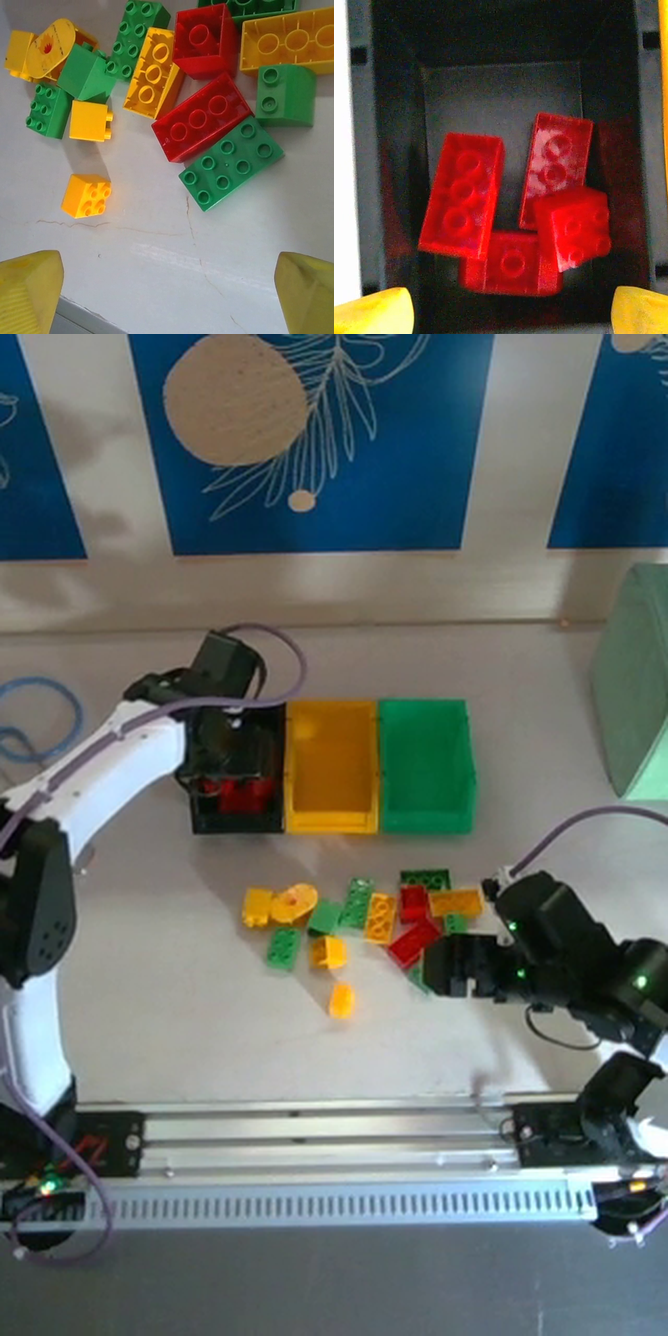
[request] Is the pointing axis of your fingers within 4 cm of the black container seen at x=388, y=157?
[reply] No.
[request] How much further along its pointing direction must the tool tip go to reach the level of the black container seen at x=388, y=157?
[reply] ~4.8 cm.
